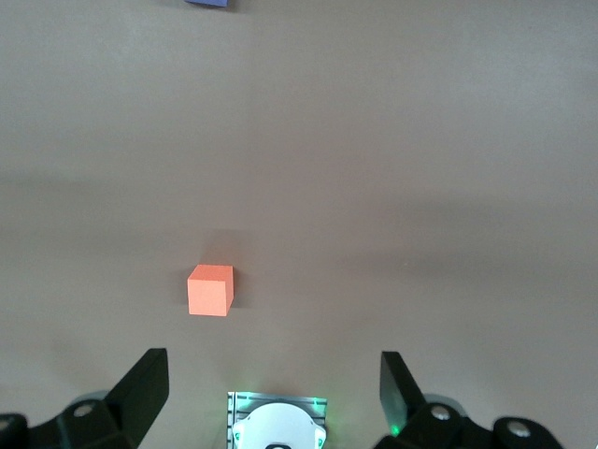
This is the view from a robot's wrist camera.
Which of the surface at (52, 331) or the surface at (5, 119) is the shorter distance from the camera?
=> The nearer one is the surface at (5, 119).
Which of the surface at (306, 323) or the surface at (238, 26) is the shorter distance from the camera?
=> The nearer one is the surface at (238, 26).
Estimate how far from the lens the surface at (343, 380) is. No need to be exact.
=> 27 inches or so.
